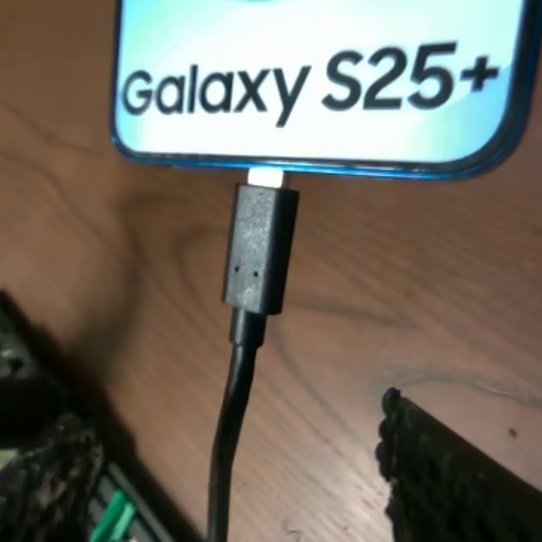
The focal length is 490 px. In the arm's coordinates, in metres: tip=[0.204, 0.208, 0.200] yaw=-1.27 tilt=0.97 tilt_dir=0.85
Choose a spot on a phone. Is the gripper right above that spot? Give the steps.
Phone: at (348, 88)
Spot straight below the gripper: (465, 449)
Error right in the image: about 0.040 m, after correcting for the viewing angle (in raw pixels, the point is left of the landing spot)
Error up in the image: about 0.054 m
Image right, in the arm's axes = (cos(yaw), sin(yaw)) = (cos(-1.27), sin(-1.27)) = (0.296, -0.955)
Image up, in the arm's axes = (-sin(yaw), cos(yaw)) = (0.955, 0.296)
Move = error right * image right + error up * image up = 0.040 * (0.296, -0.955) + 0.054 * (0.955, 0.296) = (0.063, -0.022) m
Goal = tip + move = (0.204, 0.208) + (0.063, -0.022) = (0.267, 0.186) m
Length of the move = sqrt(0.063^2 + (-0.022)^2) = 0.067 m
Lined up (within 0.02 m)? 0.067 >= 0.02, so no
